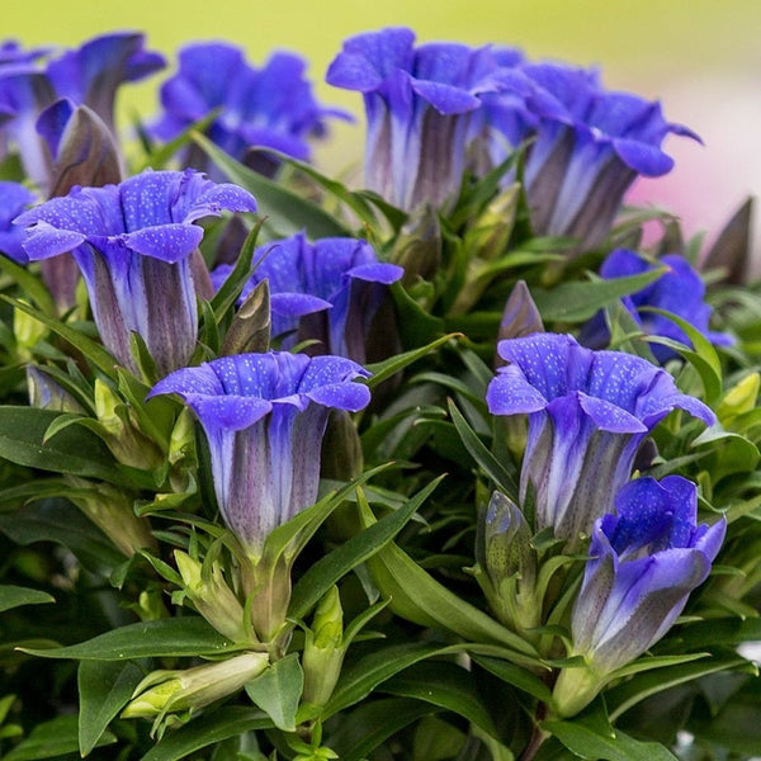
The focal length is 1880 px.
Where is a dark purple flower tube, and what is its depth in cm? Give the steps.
Position in the image: (136, 254)
Edge pixels: (116, 185), (169, 370)
Apparent span = √((169 − 116)² + (370 − 185)²) = 192 px
Physical span ≈ 4.0 cm
Depth = focal length × physical span / apparent span = 1880 × 4.0 / 192 = 39.2 cm
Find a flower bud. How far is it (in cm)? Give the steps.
Position in the image: (193, 686)
Edge pixels: (122, 712), (268, 662)
Apparent span = √((268 − 122)² + (712 − 662)²) = 154 px
Physical span ≈ 3.1 cm
Depth = focal length × physical span / apparent span = 1880 × 3.1 / 154 = 37.8 cm
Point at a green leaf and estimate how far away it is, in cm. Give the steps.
Position in the image: (145, 642)
Edge pixels: (26, 652), (223, 637)
Apparent span = √((223 − 26)² + (652 − 637)²) = 198 px
Physical span ≈ 4.1 cm
Depth = focal length × physical span / apparent span = 1880 × 4.1 / 198 = 38.9 cm
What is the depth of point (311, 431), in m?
0.38
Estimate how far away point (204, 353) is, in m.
0.40
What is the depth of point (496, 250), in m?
0.45
